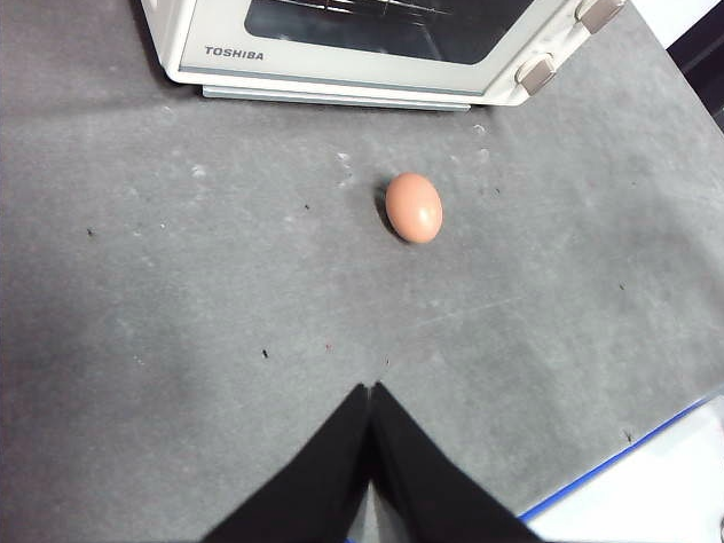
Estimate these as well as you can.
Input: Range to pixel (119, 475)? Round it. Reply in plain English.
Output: The z-distance from the camera to pixel (119, 475) is 26cm.
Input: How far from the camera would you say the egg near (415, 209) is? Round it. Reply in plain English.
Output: The egg near (415, 209) lies at roughly 40cm from the camera.
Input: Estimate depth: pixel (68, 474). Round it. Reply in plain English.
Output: Pixel (68, 474) is at a depth of 25cm.
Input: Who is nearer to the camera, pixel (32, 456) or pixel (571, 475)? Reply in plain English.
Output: In this photo, of pixel (32, 456) and pixel (571, 475), the one closer to the camera is pixel (32, 456).
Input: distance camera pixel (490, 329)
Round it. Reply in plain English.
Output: The range from the camera to pixel (490, 329) is 42cm.
